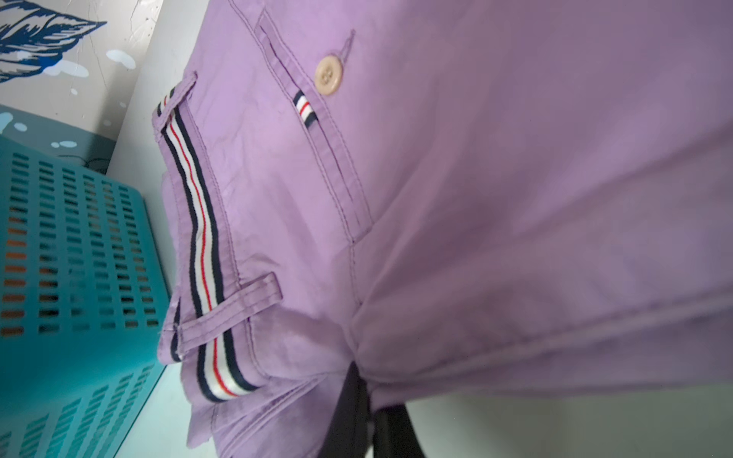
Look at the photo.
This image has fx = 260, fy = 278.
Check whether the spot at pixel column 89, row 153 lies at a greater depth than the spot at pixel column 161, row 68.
yes
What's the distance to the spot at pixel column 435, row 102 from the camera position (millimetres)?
92 mm
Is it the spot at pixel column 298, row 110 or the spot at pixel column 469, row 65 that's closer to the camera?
the spot at pixel column 469, row 65
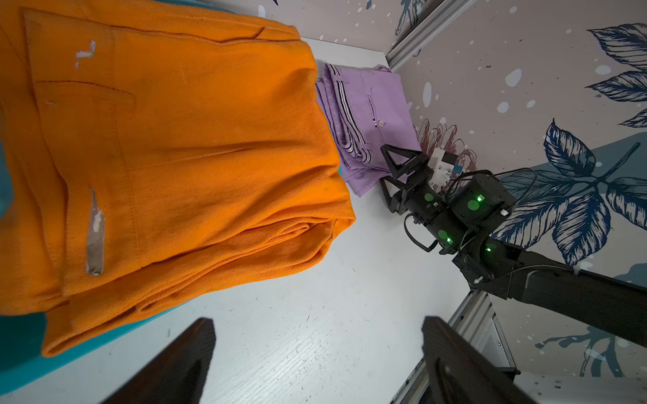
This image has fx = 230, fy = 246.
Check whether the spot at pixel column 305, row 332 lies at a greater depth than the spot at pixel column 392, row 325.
no
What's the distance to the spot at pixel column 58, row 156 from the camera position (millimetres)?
163 mm
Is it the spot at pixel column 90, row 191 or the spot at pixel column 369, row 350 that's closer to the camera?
the spot at pixel column 90, row 191
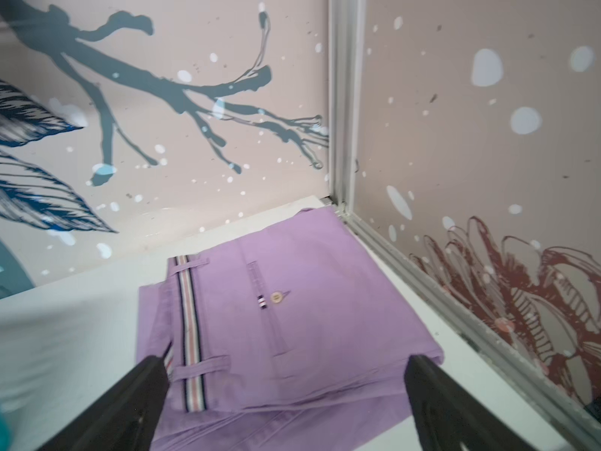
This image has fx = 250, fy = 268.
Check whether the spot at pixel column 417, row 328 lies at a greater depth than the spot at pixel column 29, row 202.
no
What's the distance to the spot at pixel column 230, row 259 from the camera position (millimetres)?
359 mm
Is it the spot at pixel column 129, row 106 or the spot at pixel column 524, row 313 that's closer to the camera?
the spot at pixel column 524, row 313
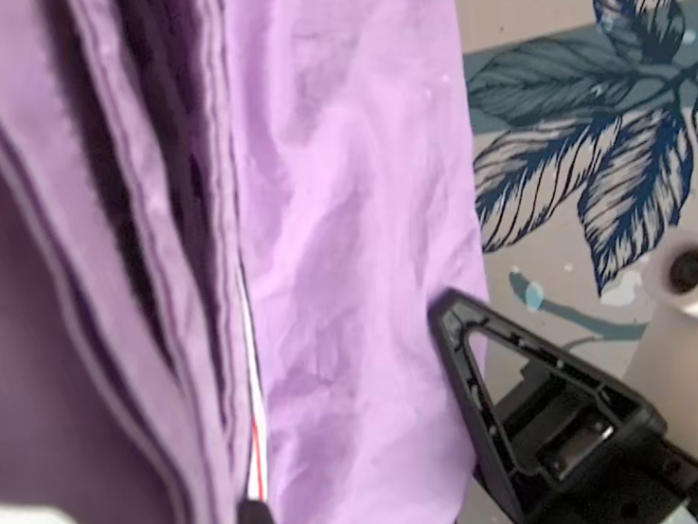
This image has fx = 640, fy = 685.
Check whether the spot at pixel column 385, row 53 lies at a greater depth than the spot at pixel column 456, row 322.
no
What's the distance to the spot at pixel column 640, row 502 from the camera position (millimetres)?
278 mm
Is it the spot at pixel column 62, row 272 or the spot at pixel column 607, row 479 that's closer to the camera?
the spot at pixel column 62, row 272
